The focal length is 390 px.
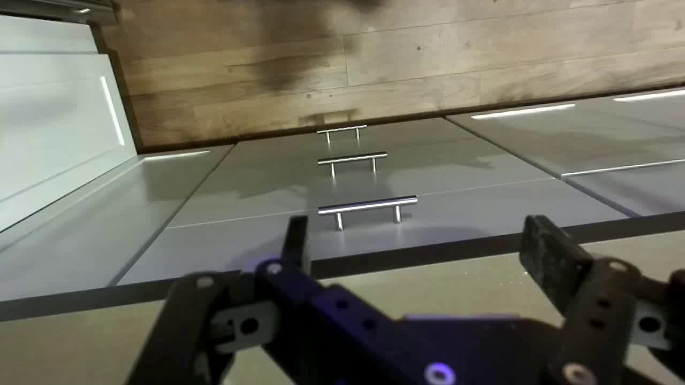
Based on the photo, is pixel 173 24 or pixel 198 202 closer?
pixel 198 202

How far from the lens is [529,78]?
3.823ft

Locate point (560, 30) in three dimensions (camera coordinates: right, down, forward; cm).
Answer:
(61.4, -46.8, 112.5)

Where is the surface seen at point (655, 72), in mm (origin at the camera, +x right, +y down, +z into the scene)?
(931, -362, 1181)

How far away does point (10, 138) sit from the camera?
0.738 m

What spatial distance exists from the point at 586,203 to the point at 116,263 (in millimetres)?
637

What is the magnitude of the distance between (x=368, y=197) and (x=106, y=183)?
0.627 metres

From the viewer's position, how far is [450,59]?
44.66 inches

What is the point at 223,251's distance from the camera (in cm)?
53.4

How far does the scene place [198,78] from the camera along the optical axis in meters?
1.118

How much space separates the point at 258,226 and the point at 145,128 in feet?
2.492

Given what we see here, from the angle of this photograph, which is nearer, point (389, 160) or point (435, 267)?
point (435, 267)

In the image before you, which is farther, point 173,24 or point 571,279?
point 173,24

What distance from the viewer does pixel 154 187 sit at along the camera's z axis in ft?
2.695

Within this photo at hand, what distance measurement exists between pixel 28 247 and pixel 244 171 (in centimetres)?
39.1

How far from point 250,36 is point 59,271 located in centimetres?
79.5

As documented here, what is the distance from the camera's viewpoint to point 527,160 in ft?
2.364

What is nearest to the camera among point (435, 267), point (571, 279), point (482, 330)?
point (482, 330)

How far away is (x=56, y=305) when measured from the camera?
1.360 feet

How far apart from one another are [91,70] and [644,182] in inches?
47.59

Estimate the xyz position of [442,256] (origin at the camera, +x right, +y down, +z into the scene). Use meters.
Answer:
(0.103, 0.068, 0.419)

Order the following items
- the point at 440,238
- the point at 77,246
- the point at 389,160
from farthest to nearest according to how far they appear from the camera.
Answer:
the point at 389,160 > the point at 77,246 > the point at 440,238

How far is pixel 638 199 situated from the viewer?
1.734ft
